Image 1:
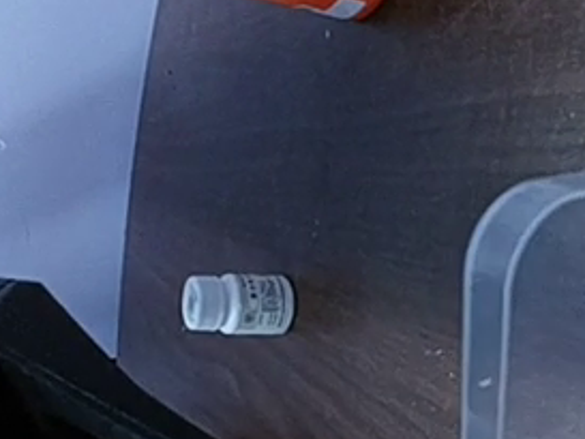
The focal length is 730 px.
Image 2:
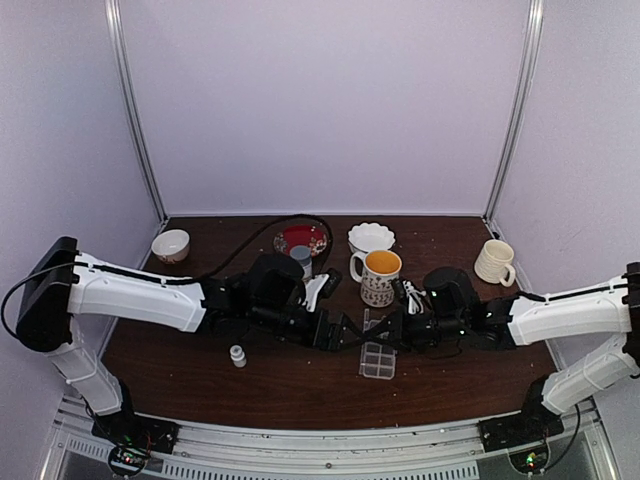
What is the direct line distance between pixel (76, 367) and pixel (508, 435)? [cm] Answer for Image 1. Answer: Pixel (508, 435) lies at a distance from pixel (76, 367) of about 9.5 cm.
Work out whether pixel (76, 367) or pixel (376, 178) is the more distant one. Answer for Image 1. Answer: Of pixel (76, 367) and pixel (376, 178), the more remote from the camera is pixel (376, 178).
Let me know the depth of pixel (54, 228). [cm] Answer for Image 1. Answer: Pixel (54, 228) appears at a camera distance of 70.4 cm.
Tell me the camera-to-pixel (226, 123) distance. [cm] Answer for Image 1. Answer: Measured from the camera, pixel (226, 123) is 46.6 cm away.
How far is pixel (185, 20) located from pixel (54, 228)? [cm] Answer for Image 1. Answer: The distance separating pixel (185, 20) and pixel (54, 228) is roughly 25.4 cm.
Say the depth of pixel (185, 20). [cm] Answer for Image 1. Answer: The depth of pixel (185, 20) is 58.2 cm.
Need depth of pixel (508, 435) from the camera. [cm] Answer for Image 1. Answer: Seen from the camera, pixel (508, 435) lies at a depth of 10.2 cm.
